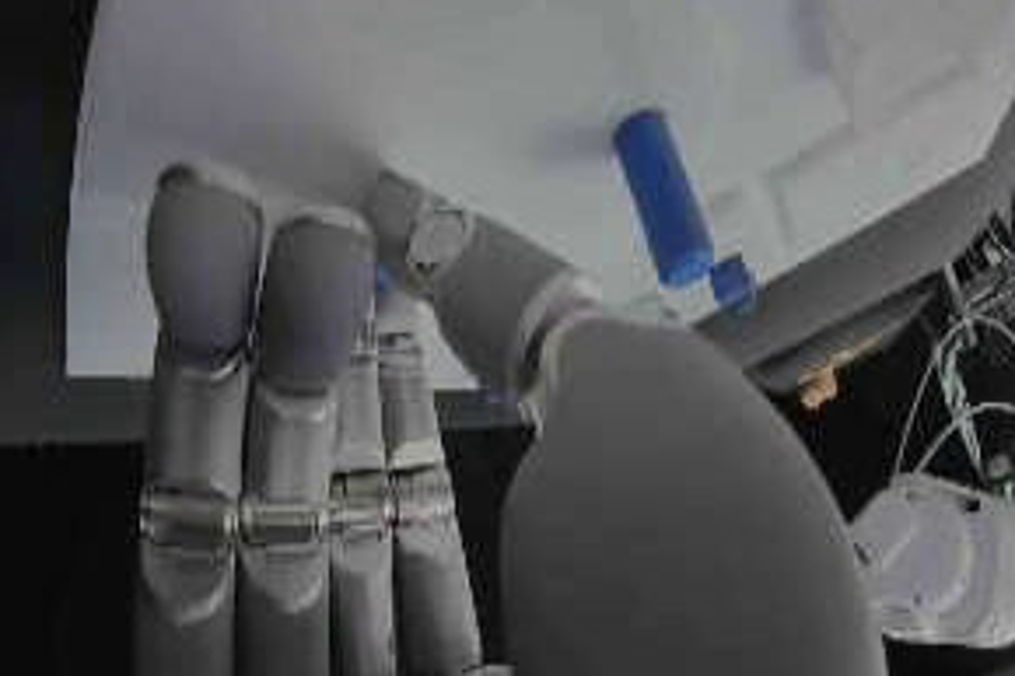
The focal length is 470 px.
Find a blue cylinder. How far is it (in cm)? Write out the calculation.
Position in the image: (673, 225)
Edge pixels: (635, 113), (693, 282)
Span in pixels = sqrt((693 - 635)^2 + (282 - 113)^2) = 179 px
Actual span: about 4.1 cm
Distance = focal length * actual span / span in pixels = 470 * 4.1 / 179 = 10.8 cm
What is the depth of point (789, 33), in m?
0.109
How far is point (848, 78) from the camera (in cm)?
11.0
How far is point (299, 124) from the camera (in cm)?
9.6
